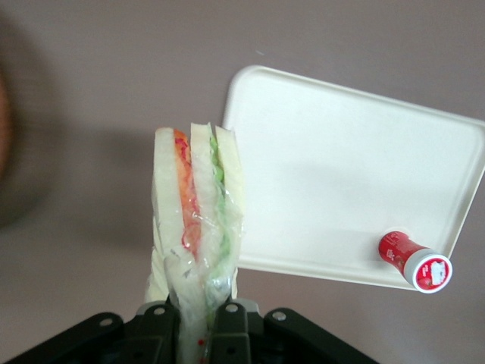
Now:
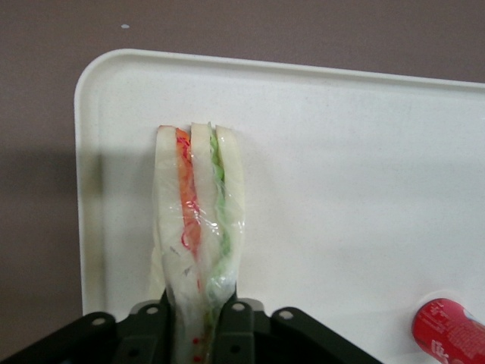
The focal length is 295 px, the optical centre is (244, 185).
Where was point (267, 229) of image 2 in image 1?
[310, 172]
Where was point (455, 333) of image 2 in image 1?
[401, 247]
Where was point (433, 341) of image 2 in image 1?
[388, 250]
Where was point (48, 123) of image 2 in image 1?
[214, 97]
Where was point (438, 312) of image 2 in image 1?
[394, 236]
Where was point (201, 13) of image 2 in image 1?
[300, 52]
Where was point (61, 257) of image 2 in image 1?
hidden
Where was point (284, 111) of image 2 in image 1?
[332, 110]
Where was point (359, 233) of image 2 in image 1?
[359, 184]
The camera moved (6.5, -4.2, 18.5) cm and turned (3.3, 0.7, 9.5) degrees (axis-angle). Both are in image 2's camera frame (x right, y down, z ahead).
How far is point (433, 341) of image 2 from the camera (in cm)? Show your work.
In image 1: (388, 250)
Lens distortion: small
With the camera's turn undone = (388, 250) rotated by (-3.3, -0.7, -9.5) degrees = (395, 243)
Parallax in y = 243 - 341 = -98 px
Pixels from centre = 243 - 185 = 58 px
Depth = (focal length * move down - pixels from centre * move ahead) / parallax = (295 * (-4.2) - 58 * 18.5) / (-98) = (-1239 - 1073) / (-98) = -2312 / (-98) = 23.6 cm
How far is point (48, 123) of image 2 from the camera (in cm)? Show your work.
In image 1: (214, 97)
Lens distortion: small
With the camera's turn undone = (214, 97) rotated by (-3.3, -0.7, -9.5) degrees = (198, 121)
Parallax in x = 198 - 48 = 150 px
Pixels from centre = 198 - 244 = -46 px
Depth = (focal length * move right - pixels from centre * move ahead) / parallax = (295 * 6.5 - (-46) * 18.5) / 150 = (1917.5 - (-851)) / 150 = 2768.5 / 150 = 18.5 cm
